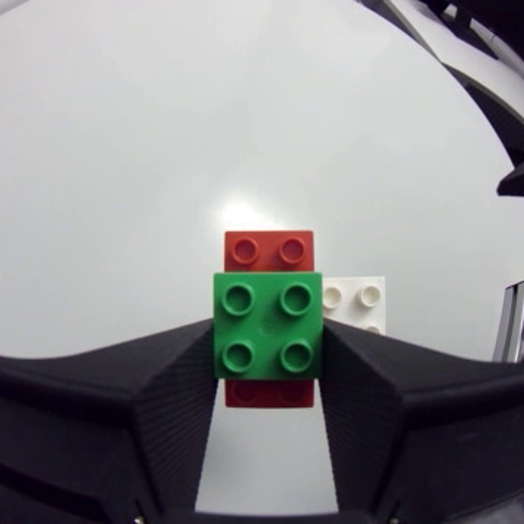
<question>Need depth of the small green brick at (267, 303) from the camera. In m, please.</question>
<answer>0.098</answer>
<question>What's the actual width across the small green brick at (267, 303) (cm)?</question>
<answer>3.2</answer>
